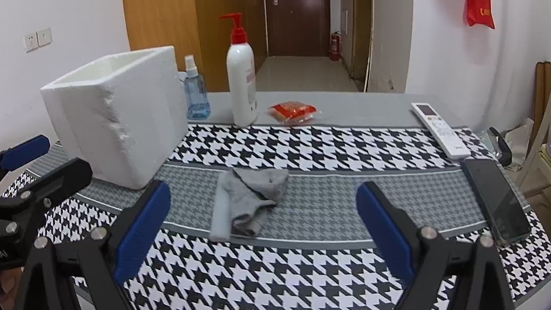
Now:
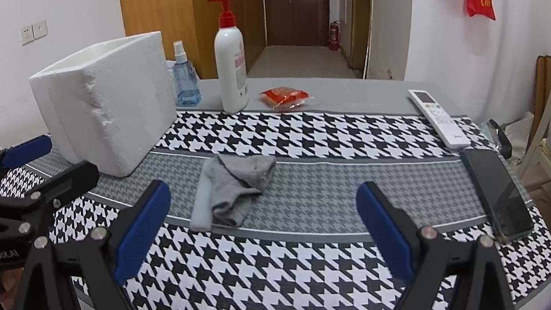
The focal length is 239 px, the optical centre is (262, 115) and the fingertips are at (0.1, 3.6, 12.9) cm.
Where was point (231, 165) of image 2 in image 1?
[247, 178]
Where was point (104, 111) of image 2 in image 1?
[121, 125]
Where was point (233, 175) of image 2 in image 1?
[250, 187]
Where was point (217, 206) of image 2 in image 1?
[237, 218]
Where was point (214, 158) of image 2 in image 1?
[229, 171]
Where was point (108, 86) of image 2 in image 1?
[125, 100]
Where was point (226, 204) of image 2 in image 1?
[246, 216]
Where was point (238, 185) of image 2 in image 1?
[255, 197]
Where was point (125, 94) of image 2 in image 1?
[141, 108]
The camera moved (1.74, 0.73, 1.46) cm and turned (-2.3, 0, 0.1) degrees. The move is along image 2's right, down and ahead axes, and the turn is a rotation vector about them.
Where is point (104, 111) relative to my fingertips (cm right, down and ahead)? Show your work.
Match in image 1: (121, 125)
Lens distortion: too large to triangulate
Depth ≈ 23.8 cm
Right of the camera ≈ -18.8 cm
Down from the camera ≈ -0.5 cm
Offset = (right, down, depth) - fingertips = (-18.8, -0.5, 23.8) - (0.1, 3.6, 12.9) = (-18.9, -4.1, 10.9) cm
Between the fingers? no
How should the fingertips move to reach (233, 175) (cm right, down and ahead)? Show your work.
Match in image 1: (250, 187)
Lens distortion: small
Corrected for the turn = (250, 187) rotated by (2.3, 0, -0.1) degrees = (250, 177)
Shift in x = 250 - 233 = 17 px
Pixels from centre = 250 - 262 = -12 px
Depth = (focal length × move right - pixels from centre × move ahead) / shift = (239 × 1.74 - (-12) × 1.46) / 17 = (415.86 - (-17.52)) / 17 = 433.38 / 17 = 25.5 cm
Right of the camera = (x - centre x) × depth / focal length = (233 - 262) × 25.5 / 239 = -3.1 cm
Down from the camera = (y - centre y) × depth / focal length = (175 - 115) × 25.5 / 239 = 6.4 cm
Offset = (right, down, depth) - fingertips = (-3.1, 6.4, 25.5) - (0.1, 3.6, 12.9) = (-3.2, 2.8, 12.6) cm
Between the fingers? no
